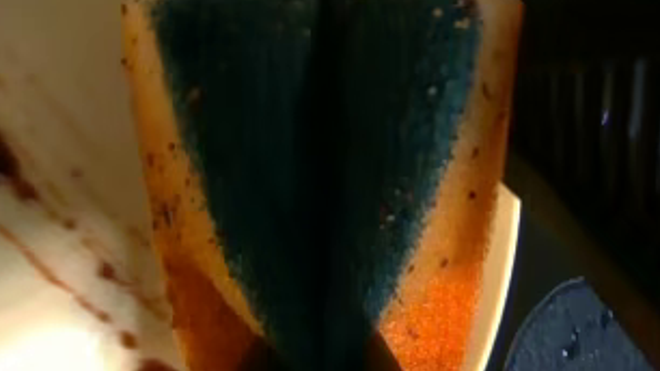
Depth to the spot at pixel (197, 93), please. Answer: I'd estimate 81 mm.
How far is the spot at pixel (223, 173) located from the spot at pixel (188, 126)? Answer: Approximately 7 mm.
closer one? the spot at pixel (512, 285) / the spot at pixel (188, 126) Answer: The nearer one is the spot at pixel (188, 126).
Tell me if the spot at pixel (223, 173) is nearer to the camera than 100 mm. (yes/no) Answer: Yes
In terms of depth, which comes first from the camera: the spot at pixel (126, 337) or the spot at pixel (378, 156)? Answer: The nearer one is the spot at pixel (378, 156).
